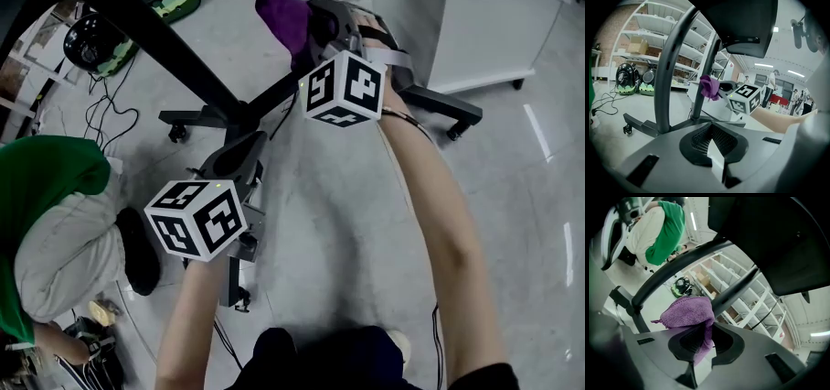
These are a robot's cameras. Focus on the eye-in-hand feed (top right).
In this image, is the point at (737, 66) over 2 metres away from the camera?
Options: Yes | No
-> Yes
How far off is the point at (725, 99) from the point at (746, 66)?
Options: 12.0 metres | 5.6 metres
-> 5.6 metres
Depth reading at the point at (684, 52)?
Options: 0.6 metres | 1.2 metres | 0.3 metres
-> 1.2 metres
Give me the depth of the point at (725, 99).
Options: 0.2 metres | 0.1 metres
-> 0.2 metres
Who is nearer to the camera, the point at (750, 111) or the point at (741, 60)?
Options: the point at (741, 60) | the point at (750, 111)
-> the point at (750, 111)
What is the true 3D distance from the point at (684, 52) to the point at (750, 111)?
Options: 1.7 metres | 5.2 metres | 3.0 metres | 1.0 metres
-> 1.7 metres
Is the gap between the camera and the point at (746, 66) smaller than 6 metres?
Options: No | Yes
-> Yes
